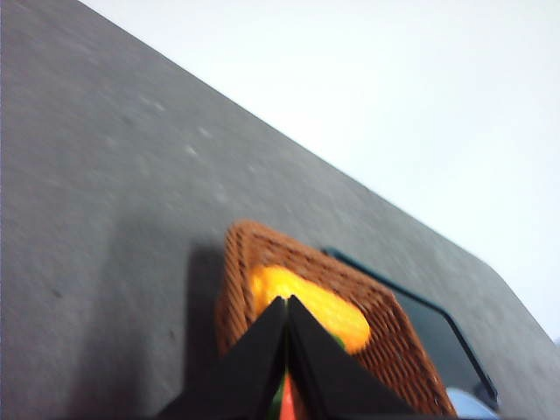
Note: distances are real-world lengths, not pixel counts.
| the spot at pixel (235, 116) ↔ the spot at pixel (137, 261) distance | 43.9 cm |
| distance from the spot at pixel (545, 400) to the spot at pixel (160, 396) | 69.2 cm |
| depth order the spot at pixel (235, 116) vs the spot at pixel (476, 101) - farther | The spot at pixel (476, 101) |
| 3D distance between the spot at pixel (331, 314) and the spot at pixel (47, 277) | 19.6 cm |
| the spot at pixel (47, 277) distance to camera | 24.4 cm |
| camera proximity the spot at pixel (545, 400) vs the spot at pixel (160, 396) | The spot at pixel (160, 396) |
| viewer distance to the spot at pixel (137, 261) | 30.2 cm |
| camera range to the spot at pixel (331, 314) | 31.1 cm |
